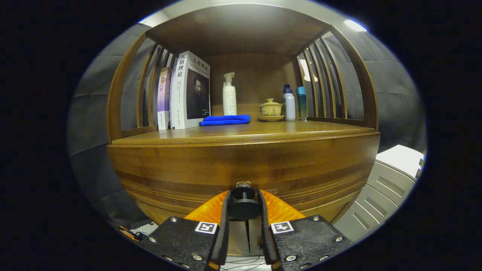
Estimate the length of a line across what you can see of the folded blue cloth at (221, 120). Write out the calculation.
Real size ≈ 13.8 cm
Edge pixels: (202, 121), (250, 119)
Apparent size = √((250 - 202)² + (121 - 119)²) = 48 px
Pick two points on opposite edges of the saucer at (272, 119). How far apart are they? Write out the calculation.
Real size ≈ 7.5 cm
Edge pixels: (259, 118), (283, 118)
Apparent size = 283 - 259 = 24 px
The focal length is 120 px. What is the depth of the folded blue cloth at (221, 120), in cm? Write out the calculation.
Depth = focal length × real size / apparent size = 120 × 13.8 / 48 = 34.5 cm
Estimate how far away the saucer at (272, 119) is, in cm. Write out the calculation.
Depth = focal length × real size / apparent size = 120 × 7.5 / 24 = 37.5 cm
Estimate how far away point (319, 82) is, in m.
0.31
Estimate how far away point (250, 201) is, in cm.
10.8
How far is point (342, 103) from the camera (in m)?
0.23
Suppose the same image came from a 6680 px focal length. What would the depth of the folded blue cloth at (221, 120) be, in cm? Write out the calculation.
Depth = focal length × real size / apparent size = 6680 × 13.8 / 48 = 1920.5 cm
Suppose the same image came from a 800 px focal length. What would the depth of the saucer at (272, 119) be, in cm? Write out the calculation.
Depth = focal length × real size / apparent size = 800 × 7.5 / 24 = 250.0 cm
